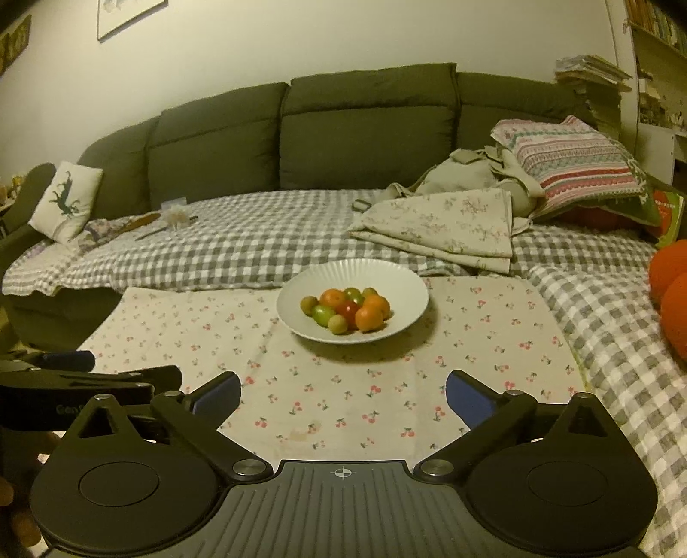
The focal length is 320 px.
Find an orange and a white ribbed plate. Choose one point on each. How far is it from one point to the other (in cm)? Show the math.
Orange: pixel (368, 318), depth: about 39.1 cm
White ribbed plate: pixel (394, 281), depth: about 48.8 cm
Offset in the image plane: about 6.9 cm
Depth offset = 48.8 - 39.1 = 9.7 cm
Distance = sqrt(offset in the image plane^2 + depth offset^2) = sqrt(6.9^2 + 9.7^2) = 11.9 cm
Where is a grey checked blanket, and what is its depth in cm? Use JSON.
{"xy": [606, 316], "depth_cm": 30.0}
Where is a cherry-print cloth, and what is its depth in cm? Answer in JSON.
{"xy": [318, 401], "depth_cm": 34.1}
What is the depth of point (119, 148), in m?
1.043
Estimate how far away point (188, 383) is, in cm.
37.3
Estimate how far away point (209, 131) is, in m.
0.990
